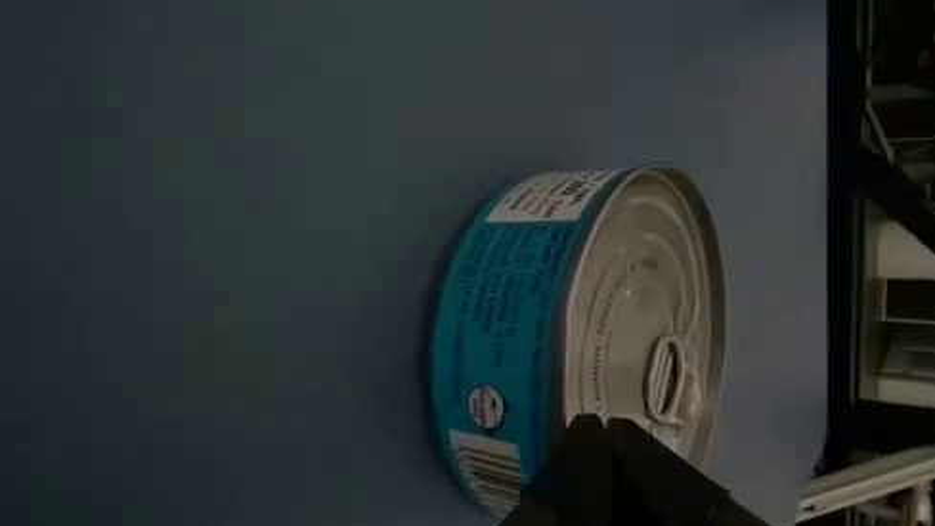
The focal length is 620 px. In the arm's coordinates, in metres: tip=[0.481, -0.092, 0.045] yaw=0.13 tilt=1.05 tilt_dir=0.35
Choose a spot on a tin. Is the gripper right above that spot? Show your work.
Tin: at (580, 329)
Spot straight below the gripper: (503, 423)
Error right in the image ≈ 0.007 m
Error up in the image ≈ 0.019 m
Image right, in the arm's axes = (cos(yaw), sin(yaw)) = (cos(0.13), sin(0.13)) = (0.992, 0.130)
Image up, in the arm's axes = (-sin(yaw), cos(yaw)) = (-0.130, 0.992)
Move = error right · image right + error up · image up = 0.007 · (0.992, 0.130) + 0.019 · (-0.130, 0.992) = (0.004, 0.020) m
New position = tip + move = (0.481, -0.092) + (0.004, 0.020) = (0.485, -0.072) m
Distance to move = √(0.004² + 0.020²) = 0.02040 m
Lined up (within 0.02 m)? 0.02040 ≥ 0.02, so no
